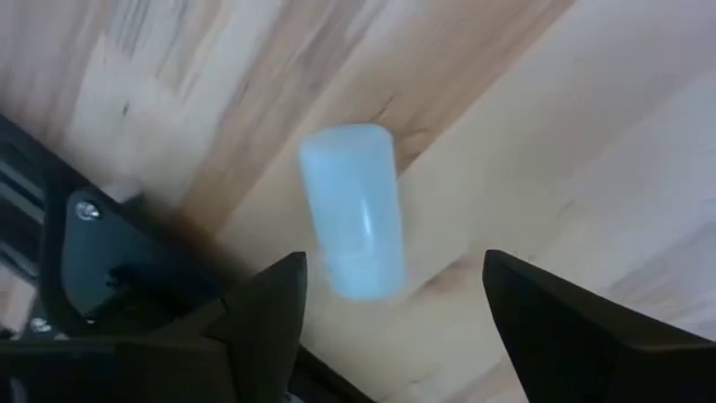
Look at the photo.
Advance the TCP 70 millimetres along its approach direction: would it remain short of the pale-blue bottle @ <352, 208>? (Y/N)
N
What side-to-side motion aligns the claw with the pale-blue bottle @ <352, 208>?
Best guess: 0.5 inches left.
